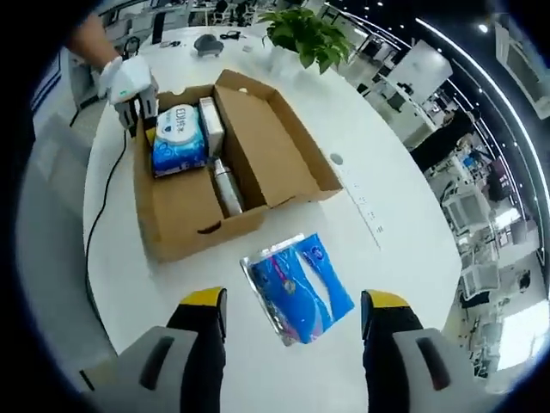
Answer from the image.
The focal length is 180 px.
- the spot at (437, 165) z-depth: 202.2 centimeters
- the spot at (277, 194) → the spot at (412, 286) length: 44.2 centimeters
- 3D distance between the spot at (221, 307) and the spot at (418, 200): 74.3 centimeters
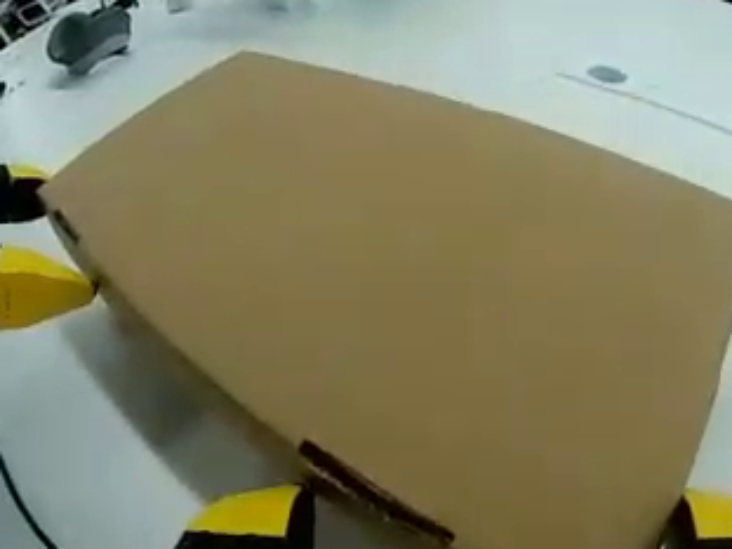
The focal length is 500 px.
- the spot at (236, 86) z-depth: 22.8 centimeters
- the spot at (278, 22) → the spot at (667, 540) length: 68.6 centimeters
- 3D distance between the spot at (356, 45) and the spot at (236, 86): 32.2 centimeters
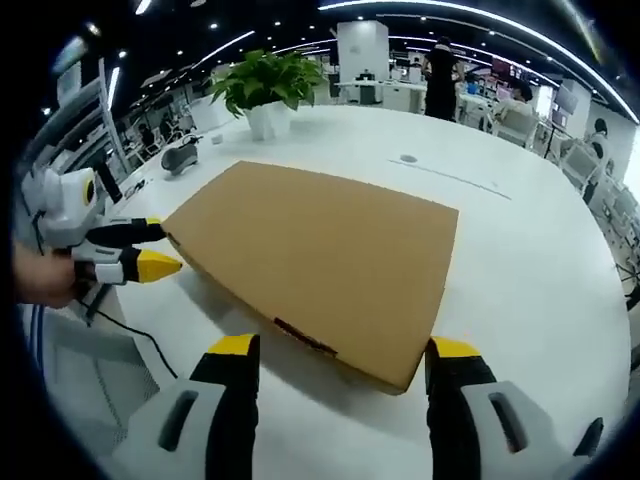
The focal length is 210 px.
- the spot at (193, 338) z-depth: 18.6 centimeters
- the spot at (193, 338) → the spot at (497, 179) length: 63.9 centimeters
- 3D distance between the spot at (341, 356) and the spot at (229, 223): 14.0 centimeters
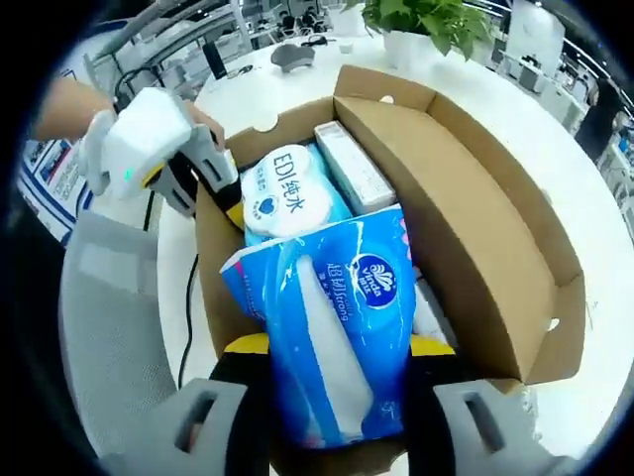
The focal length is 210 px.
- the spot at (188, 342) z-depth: 17.7 centimeters
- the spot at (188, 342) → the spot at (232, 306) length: 12.7 centimeters
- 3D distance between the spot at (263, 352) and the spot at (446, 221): 11.7 centimeters
